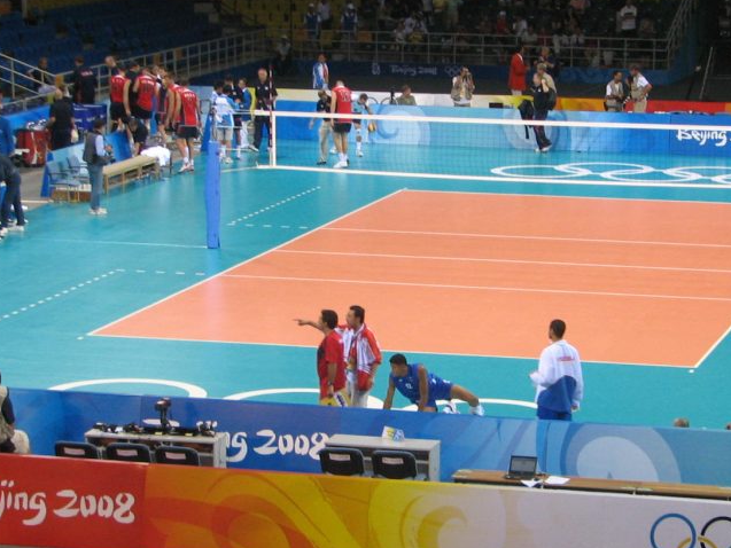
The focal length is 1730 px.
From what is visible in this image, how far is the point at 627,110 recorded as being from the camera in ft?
124

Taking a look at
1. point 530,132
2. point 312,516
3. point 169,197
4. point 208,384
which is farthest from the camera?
point 530,132

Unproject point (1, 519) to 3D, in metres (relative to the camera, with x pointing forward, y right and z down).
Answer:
(14.29, -2.98, 2.02)

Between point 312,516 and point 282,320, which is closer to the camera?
point 312,516

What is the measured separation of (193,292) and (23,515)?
30.5 feet

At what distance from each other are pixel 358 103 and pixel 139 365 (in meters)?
18.7

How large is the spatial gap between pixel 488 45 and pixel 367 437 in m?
33.2

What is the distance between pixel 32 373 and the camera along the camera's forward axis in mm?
19218

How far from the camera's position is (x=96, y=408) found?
15.6 metres

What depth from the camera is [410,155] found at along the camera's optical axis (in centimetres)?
3683

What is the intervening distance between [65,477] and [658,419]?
6.33 metres

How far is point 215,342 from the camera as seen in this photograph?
20.7 meters

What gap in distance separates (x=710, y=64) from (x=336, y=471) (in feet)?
115

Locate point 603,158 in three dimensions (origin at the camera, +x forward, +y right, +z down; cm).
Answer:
(3588, 495, -240)

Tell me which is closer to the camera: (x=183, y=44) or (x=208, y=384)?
(x=208, y=384)

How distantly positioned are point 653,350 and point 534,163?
1551cm

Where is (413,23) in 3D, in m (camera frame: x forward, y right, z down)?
(47.28, 1.32, -6.84)

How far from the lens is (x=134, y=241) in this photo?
26926 mm

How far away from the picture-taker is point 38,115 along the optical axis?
3341 cm

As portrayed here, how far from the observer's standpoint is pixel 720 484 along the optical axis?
14.3 m

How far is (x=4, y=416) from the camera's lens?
1501 cm

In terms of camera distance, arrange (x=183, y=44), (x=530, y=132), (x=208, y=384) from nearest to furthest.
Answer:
(x=208, y=384)
(x=530, y=132)
(x=183, y=44)

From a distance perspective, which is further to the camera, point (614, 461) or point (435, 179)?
point (435, 179)
